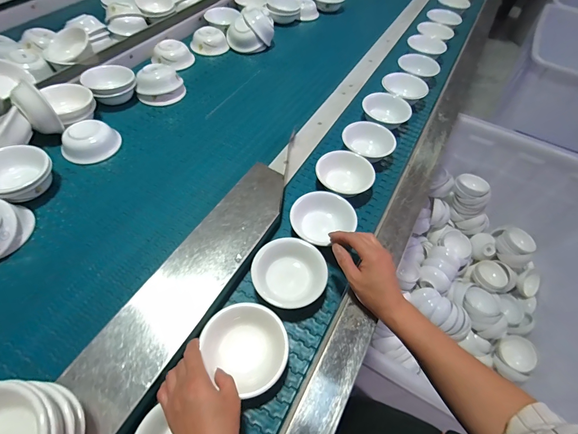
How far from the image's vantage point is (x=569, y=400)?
2.990ft

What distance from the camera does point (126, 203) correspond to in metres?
0.568

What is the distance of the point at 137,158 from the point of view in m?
0.639

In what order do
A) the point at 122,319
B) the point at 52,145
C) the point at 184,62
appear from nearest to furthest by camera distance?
the point at 122,319 < the point at 52,145 < the point at 184,62

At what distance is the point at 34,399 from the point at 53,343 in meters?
0.187

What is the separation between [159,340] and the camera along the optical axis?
0.396 metres

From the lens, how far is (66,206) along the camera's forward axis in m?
0.557

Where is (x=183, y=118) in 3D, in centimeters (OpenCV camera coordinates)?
(-24.7, -22.9, 71.8)

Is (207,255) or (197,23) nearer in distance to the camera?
(207,255)

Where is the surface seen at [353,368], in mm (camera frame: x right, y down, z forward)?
(83, 194, 392)

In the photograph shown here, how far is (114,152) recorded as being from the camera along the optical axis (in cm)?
64.0

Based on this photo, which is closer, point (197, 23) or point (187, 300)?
point (187, 300)

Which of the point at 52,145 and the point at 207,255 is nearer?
the point at 207,255

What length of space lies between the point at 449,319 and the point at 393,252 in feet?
2.364

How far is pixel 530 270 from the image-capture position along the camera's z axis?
1.200 meters

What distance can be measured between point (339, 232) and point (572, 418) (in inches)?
39.01

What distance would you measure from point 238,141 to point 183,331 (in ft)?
1.403

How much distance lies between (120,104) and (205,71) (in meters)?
0.242

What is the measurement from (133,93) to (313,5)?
692mm

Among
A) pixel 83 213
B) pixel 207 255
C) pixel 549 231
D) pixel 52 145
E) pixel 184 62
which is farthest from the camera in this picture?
pixel 549 231

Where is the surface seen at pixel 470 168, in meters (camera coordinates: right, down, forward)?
(0.701, -0.187, 1.185)

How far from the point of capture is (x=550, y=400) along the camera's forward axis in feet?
3.154

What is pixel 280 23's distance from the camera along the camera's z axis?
100.8 centimetres
